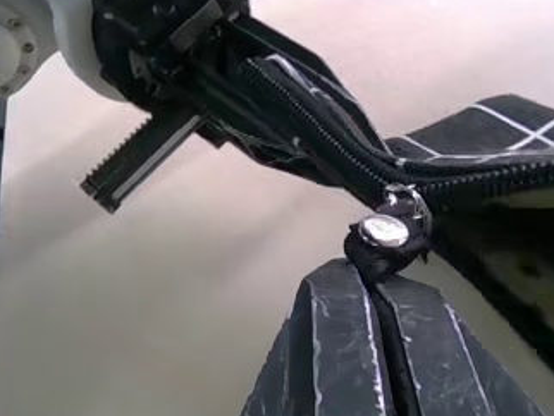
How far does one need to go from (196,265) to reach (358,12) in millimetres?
142

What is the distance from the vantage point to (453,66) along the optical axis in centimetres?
25.9

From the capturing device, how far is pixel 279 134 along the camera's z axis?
6.45 inches

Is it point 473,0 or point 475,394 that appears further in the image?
point 473,0

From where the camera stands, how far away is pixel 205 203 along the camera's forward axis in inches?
10.78

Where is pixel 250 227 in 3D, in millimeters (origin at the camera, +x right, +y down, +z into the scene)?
(-10, 7, 253)

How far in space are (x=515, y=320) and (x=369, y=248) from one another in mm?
50

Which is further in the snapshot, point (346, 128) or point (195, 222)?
point (195, 222)

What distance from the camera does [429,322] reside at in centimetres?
7.5

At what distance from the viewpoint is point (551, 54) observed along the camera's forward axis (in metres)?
0.240

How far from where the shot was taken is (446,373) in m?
0.067

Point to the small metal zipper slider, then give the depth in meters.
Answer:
[386,231], 0.100 meters

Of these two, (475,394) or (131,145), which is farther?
(131,145)

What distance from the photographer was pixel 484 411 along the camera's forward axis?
6.4cm

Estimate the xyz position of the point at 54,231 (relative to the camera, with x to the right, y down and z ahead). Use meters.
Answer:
(-0.100, 0.010, 0.310)

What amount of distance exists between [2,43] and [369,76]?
0.142 meters

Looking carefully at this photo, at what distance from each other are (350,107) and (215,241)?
0.122 metres

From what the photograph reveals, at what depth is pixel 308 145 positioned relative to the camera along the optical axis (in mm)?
140
